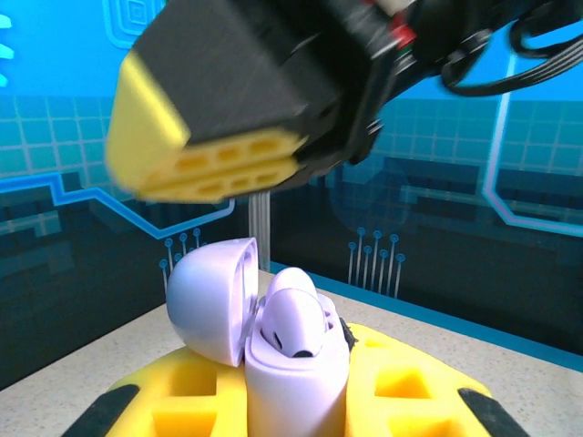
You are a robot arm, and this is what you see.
Is the lilac charging case @ (297, 373) nearer to the point the photo was taken from than the surface at (472, 122)? Yes
Tell me the distance from the viewpoint to the surface at (243, 191). Give it in m. Approx. 0.149 m
State how much farther from the camera the surface at (531, 124) is than the surface at (163, 403). Give it in m. Approx. 0.501 m
